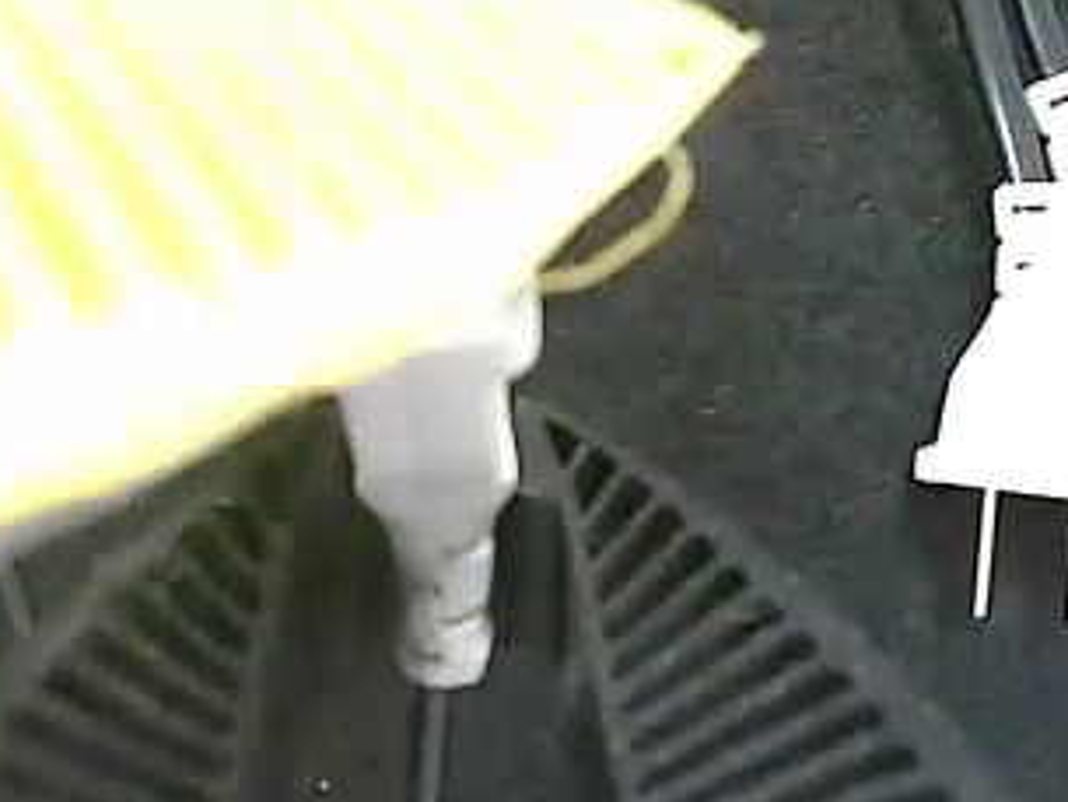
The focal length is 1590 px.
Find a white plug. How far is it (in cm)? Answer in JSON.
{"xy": [442, 579], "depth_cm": 11.4}
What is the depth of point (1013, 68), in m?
0.196
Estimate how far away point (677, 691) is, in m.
0.095
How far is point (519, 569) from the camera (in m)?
0.116
